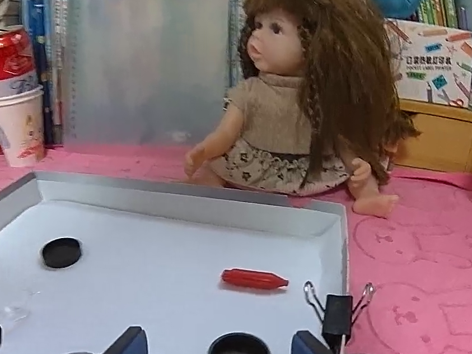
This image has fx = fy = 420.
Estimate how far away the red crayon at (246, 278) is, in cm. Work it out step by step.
Real span ≈ 4.6 cm
Edge pixels: (221, 276), (288, 283)
Apparent span = √((288 - 221)² + (283 - 276)²) = 67 px
Distance from the camera = focal length × real span / apparent span = 420 × 4.6 / 67 = 28.8 cm
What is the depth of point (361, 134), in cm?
36.6
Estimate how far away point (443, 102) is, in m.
0.436
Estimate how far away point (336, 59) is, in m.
0.328
